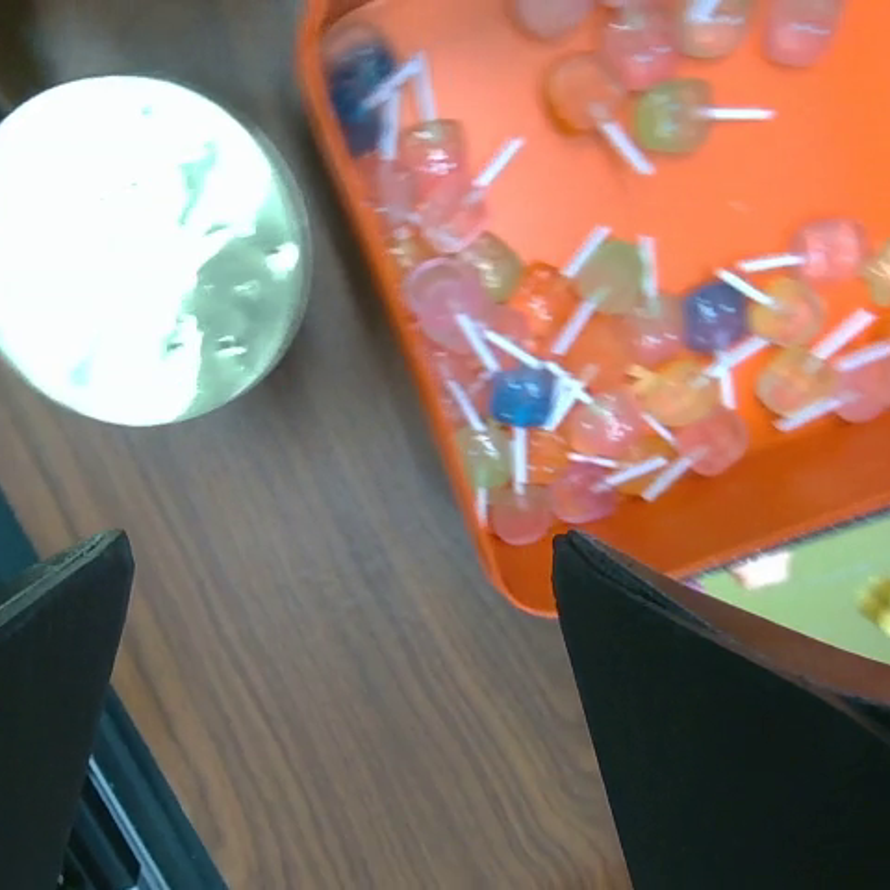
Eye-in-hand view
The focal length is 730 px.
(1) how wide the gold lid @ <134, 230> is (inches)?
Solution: Approximately 3.3 in
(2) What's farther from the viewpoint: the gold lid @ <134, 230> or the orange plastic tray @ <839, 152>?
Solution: The orange plastic tray
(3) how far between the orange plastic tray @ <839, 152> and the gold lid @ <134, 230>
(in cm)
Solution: Approximately 21.7 cm
